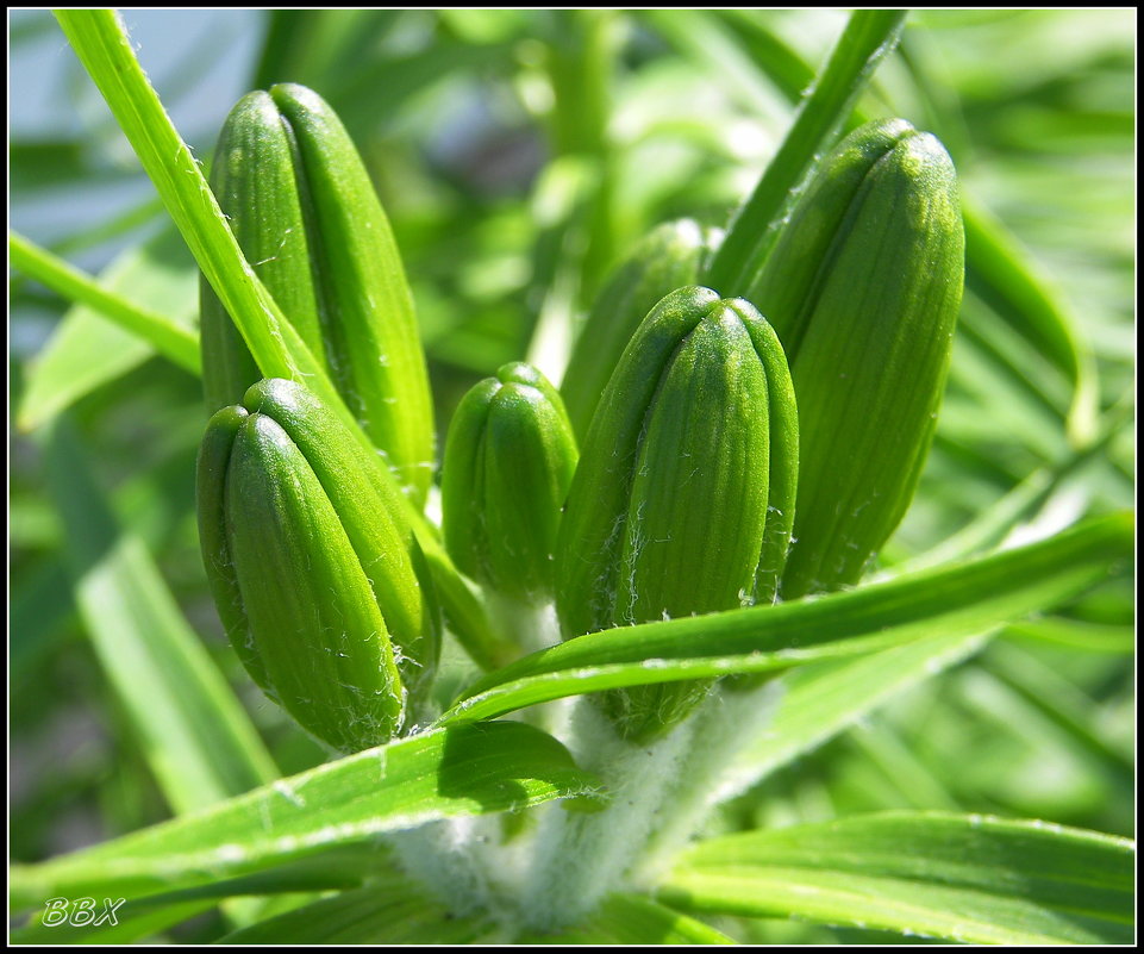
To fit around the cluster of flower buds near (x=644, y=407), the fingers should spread 2.1 inches.
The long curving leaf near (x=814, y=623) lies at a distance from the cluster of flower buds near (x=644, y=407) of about 0.8 inches.
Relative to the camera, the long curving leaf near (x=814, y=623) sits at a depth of 4.3 inches.
